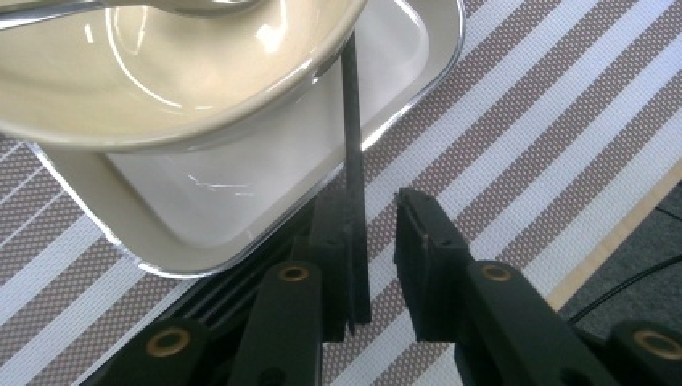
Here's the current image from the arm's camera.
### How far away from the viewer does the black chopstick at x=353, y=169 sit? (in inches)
4.1 in

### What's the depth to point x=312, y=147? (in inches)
5.4 in

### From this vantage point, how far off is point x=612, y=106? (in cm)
14.8 cm

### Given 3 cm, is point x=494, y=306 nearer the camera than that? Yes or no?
No

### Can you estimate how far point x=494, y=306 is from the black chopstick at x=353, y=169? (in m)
0.056 m

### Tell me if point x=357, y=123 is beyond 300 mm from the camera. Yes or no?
No

